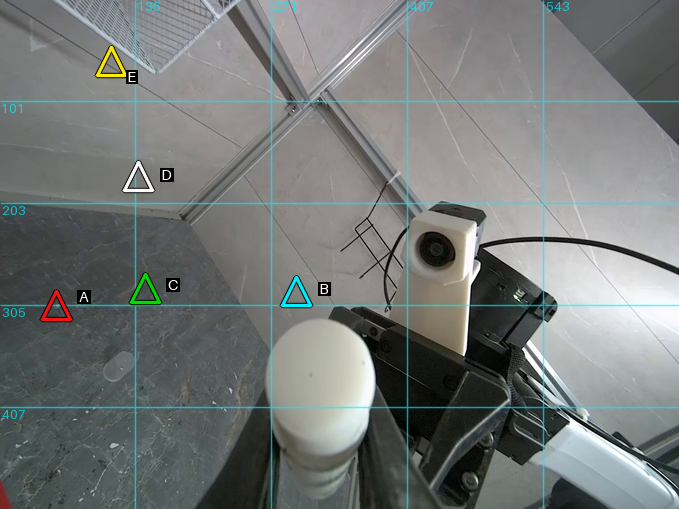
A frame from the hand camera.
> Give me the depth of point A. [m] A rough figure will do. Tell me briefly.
Point A is at a depth of 0.34 m.
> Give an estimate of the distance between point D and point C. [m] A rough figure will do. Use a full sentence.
Point D and point C sit about 0.22 m from each other.
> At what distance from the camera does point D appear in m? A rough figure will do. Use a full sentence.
The distance from the camera to point D is 0.53 m.
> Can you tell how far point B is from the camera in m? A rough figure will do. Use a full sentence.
Relative to the camera, point B sits at a depth of 0.74 m.
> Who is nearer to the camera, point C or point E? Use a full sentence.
In the depth comparison of point C and point E, the closer one is point E.
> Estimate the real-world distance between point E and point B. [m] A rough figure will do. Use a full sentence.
As the crow flies, point E to point B is 0.54 m.
